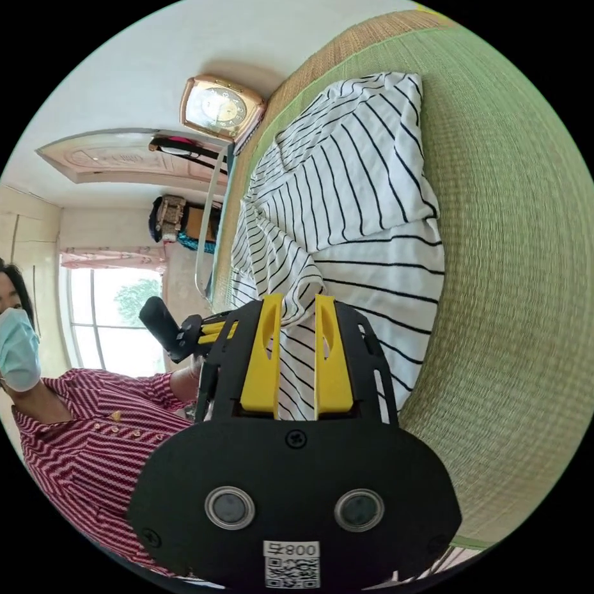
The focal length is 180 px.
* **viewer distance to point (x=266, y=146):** 15.8 inches.
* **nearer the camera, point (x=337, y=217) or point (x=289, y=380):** Point (x=337, y=217).
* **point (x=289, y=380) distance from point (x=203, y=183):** 75.2 inches.
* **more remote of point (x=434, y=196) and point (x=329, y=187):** Point (x=329, y=187).
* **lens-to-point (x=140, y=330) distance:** 86.9 inches.
